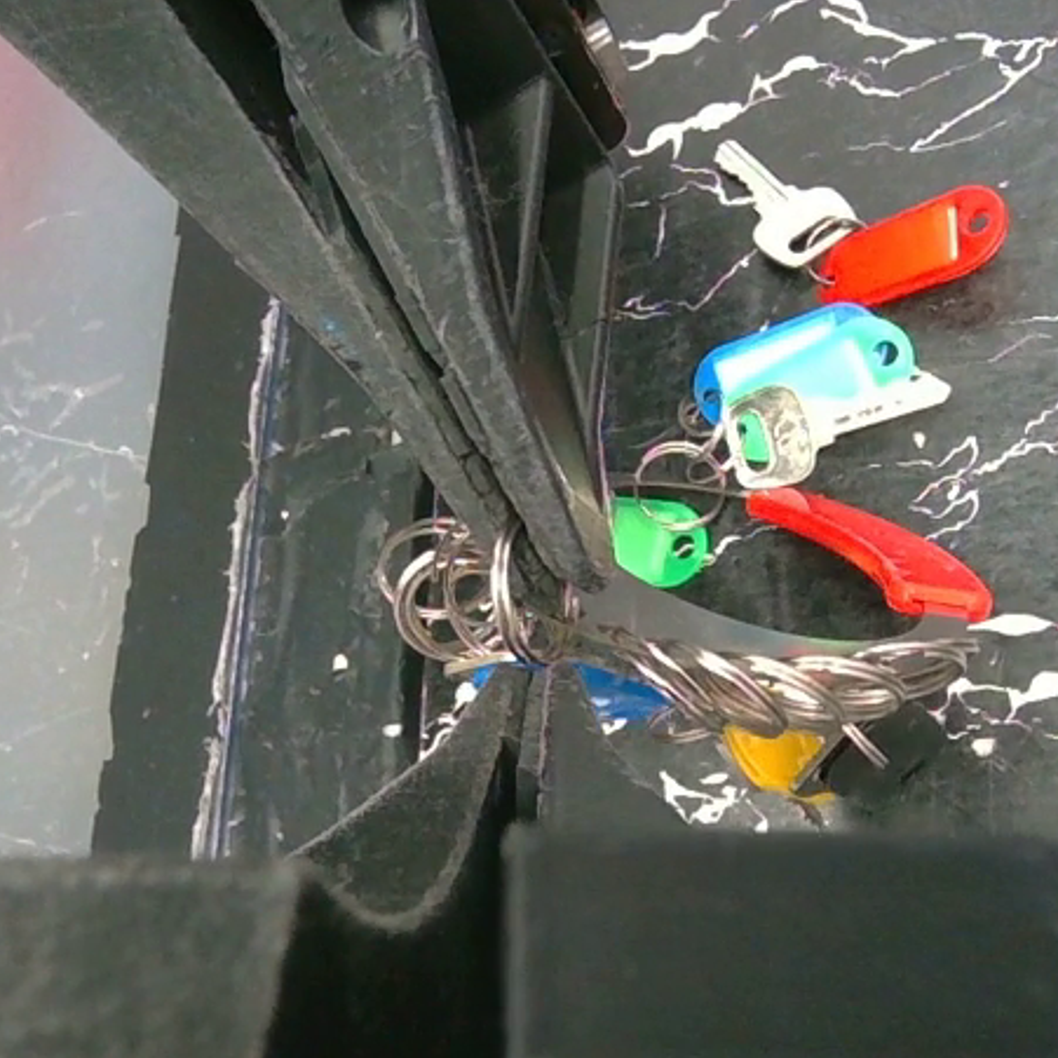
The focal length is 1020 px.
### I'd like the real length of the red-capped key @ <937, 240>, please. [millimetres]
I'd put the red-capped key @ <937, 240> at 46 mm.

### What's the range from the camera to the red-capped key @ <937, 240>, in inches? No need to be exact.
It's about 9 in away.

